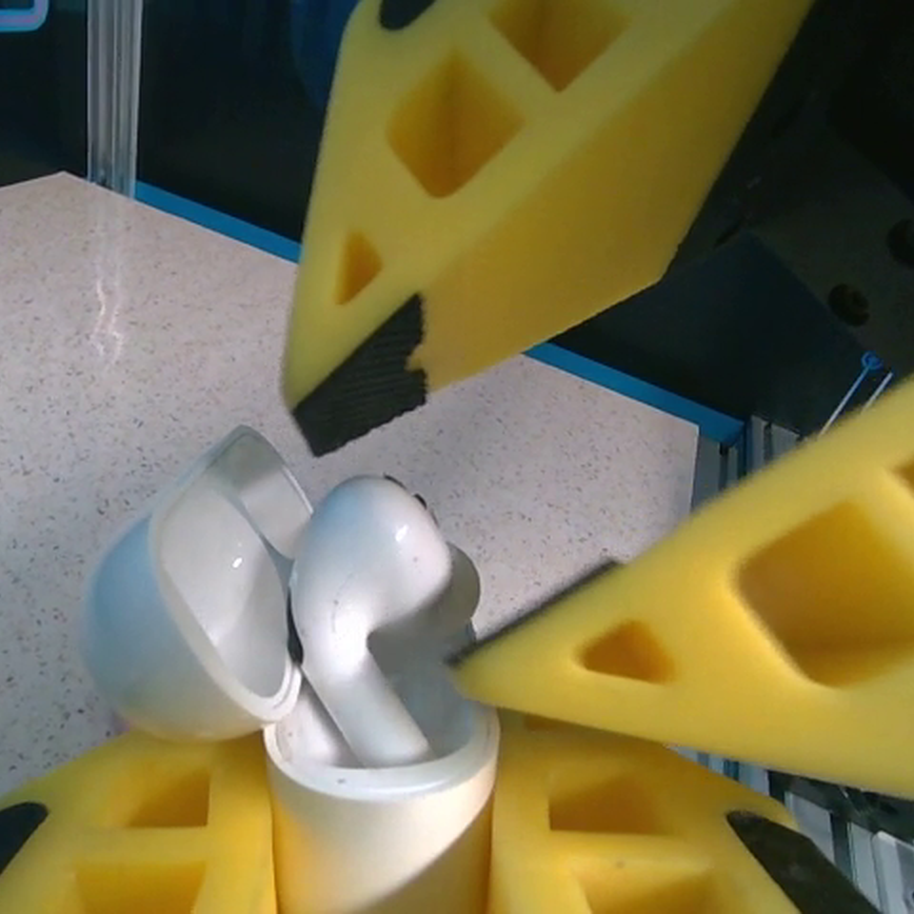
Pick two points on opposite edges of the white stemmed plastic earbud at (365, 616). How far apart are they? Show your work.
Physical size ≈ 2.6 cm
Edges: (352, 749), (380, 479)
Apparent size = √((380 - 352)² + (749 - 479)²) = 271 px
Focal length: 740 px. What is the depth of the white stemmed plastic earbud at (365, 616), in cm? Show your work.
Depth = focal length · physical size / apparent size = 740 · 2.6 / 271 = 7.1 cm
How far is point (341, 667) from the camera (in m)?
0.068
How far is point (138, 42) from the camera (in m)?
0.757
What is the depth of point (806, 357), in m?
0.647
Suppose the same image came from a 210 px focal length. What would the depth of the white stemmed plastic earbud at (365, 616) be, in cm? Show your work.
Depth = focal length · physical size / apparent size = 210 · 2.6 / 271 = 2.0 cm
